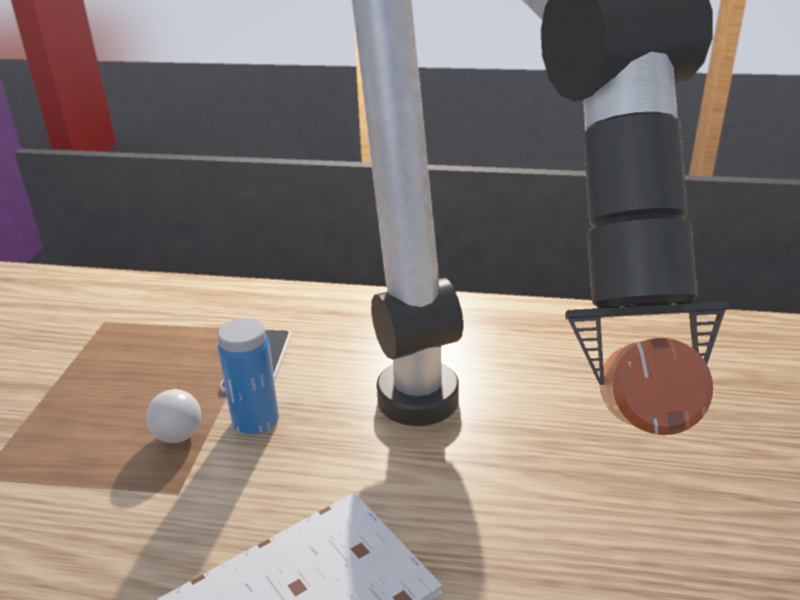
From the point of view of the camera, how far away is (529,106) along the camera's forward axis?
4532 millimetres

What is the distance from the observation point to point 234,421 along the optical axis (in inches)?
39.44

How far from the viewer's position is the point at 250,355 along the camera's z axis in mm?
941

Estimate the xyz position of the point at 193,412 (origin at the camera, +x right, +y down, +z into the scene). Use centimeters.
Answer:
(-25.7, 14.0, 97.7)

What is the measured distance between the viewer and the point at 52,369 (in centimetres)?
114.2

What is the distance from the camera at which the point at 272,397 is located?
0.995 metres

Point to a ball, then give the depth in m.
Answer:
(173,416), 0.960 m

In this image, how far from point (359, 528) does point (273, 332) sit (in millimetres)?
418

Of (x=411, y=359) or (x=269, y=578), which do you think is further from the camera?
(x=411, y=359)

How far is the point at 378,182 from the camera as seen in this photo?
908 mm

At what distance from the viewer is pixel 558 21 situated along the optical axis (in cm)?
57.7

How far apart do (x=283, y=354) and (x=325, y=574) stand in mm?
409

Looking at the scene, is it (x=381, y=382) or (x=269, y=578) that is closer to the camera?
(x=269, y=578)

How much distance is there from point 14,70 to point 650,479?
5773 mm

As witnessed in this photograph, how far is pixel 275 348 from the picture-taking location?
1.156 meters

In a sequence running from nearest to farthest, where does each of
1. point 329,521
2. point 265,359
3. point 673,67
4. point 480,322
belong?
point 673,67, point 329,521, point 265,359, point 480,322

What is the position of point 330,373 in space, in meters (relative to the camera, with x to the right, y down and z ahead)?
(-0.099, 0.104, 1.115)

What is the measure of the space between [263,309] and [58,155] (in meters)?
0.562
